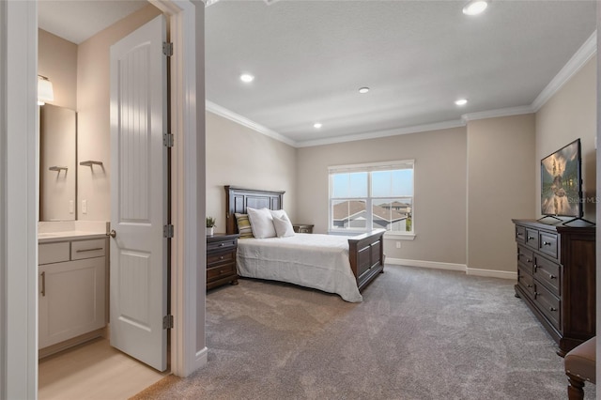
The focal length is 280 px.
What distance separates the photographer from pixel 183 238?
70.6 inches

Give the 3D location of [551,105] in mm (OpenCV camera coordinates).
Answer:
(3307, -1243, 3643)

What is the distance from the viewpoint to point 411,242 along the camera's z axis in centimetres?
530

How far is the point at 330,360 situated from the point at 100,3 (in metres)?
3.20

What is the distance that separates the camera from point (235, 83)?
3.50m

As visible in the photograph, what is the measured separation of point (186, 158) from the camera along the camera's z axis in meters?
1.81

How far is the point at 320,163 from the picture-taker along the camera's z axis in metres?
6.29

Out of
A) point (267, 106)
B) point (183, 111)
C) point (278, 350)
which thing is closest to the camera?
point (183, 111)

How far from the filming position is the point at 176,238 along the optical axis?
71.4 inches

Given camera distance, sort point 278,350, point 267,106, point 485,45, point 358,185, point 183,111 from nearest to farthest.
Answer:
point 183,111 < point 278,350 < point 485,45 < point 267,106 < point 358,185

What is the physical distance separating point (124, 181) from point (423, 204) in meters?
4.82

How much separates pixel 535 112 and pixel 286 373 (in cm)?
502

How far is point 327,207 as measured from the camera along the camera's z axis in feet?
20.2

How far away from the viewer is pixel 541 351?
2164mm

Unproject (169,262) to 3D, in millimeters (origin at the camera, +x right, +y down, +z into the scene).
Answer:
(-886, 422, 1871)

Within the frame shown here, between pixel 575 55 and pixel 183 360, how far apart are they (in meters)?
4.50

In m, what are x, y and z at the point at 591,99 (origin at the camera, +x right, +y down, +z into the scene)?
(2.91, -1.01, 2.77)

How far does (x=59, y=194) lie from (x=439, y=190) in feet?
17.7

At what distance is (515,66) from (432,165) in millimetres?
2256

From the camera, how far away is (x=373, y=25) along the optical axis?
238 centimetres

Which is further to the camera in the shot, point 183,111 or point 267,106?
point 267,106

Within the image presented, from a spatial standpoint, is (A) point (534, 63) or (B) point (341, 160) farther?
(B) point (341, 160)

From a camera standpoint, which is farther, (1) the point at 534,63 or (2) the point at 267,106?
(2) the point at 267,106
